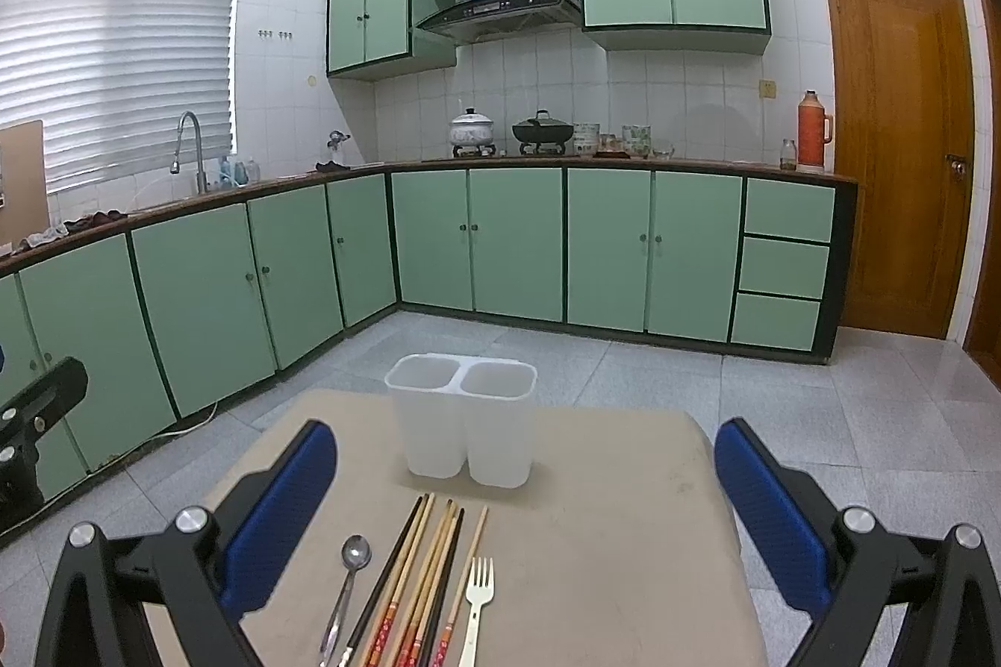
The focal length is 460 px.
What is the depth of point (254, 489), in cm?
7.8
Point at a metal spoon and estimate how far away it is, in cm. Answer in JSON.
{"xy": [356, 550], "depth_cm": 36.7}
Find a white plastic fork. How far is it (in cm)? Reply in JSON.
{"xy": [480, 587], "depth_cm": 34.0}
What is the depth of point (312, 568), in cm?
34.2
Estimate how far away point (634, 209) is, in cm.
177.3
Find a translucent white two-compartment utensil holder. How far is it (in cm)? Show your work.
Pixel: (459, 409)
Edges: (395, 413), (534, 426)
Size in pixels = √((534 − 395)² + (426 − 413)²) = 140 px
Actual size ≈ 14.3 cm
Distance = focal length × actual size / size in pixels = 460 × 14.3 / 140 = 47.0 cm
